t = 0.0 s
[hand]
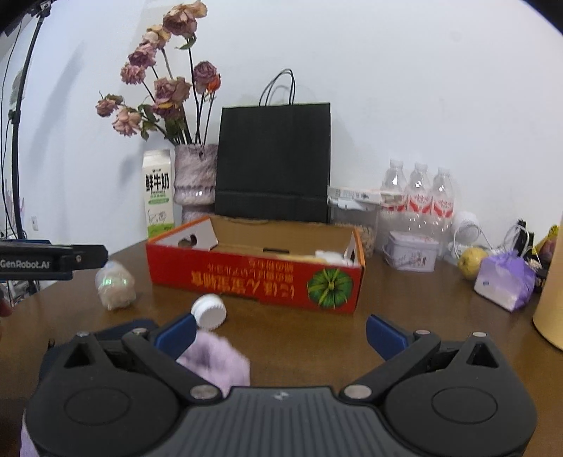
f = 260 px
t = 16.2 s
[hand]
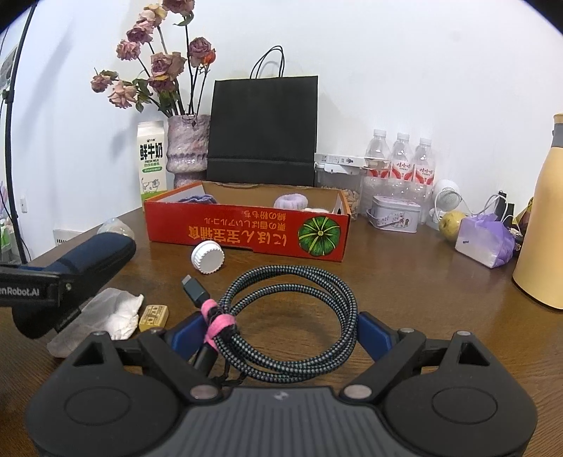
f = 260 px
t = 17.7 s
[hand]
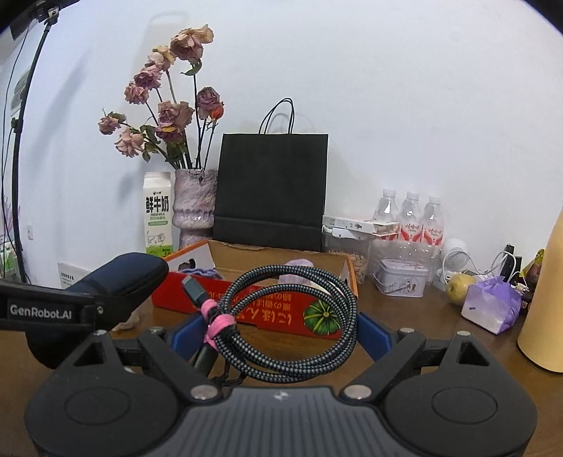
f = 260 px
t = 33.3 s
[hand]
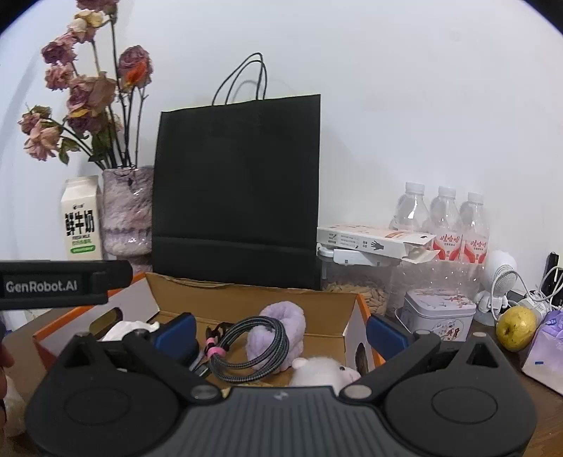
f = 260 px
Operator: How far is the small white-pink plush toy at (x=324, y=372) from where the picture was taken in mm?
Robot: approximately 206 mm
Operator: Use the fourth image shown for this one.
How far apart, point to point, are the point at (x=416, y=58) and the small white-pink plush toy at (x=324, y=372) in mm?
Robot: approximately 523 mm
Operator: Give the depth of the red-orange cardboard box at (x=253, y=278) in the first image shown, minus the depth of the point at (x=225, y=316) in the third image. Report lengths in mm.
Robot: 218 mm
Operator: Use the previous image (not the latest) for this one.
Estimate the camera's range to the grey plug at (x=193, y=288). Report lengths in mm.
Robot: approximately 148 mm
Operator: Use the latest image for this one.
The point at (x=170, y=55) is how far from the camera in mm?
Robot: approximately 401 mm
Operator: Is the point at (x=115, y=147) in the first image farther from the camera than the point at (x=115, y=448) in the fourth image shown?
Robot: yep
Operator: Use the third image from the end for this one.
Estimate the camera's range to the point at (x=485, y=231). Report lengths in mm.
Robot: approximately 376 mm
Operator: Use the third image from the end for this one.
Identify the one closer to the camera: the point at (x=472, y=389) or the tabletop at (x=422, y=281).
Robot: the point at (x=472, y=389)
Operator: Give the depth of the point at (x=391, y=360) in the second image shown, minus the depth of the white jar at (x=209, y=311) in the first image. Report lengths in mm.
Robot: -212 mm
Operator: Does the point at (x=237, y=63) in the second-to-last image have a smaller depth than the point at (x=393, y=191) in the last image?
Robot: nope
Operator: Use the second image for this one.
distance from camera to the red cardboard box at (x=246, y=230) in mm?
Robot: approximately 374 mm
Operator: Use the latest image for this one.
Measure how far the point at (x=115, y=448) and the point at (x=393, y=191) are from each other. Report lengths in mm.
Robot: approximately 460 mm
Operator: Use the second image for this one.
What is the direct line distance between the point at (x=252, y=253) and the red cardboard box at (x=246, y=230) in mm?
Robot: approximately 35 mm
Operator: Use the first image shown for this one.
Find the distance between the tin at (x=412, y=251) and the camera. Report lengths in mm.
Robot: approximately 483 mm
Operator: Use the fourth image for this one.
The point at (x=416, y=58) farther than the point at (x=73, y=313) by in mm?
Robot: approximately 109 mm
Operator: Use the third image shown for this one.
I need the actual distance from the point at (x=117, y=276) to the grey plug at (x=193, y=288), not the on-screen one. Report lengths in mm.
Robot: approximately 79 mm
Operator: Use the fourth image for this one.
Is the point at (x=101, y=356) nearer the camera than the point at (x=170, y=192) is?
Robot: yep
